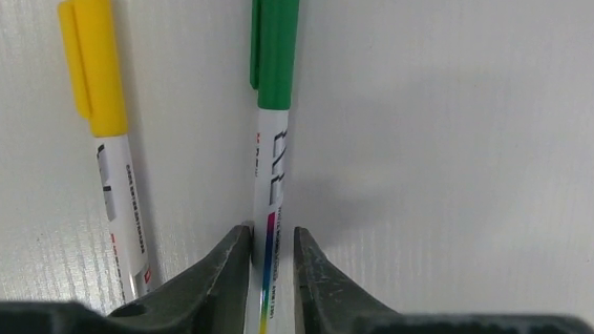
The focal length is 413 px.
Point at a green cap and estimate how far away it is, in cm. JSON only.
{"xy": [278, 46], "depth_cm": 12.9}
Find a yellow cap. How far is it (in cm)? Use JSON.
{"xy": [101, 67], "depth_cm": 12.0}
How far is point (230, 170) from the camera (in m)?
0.144
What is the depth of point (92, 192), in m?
0.137
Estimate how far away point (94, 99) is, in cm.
12.1
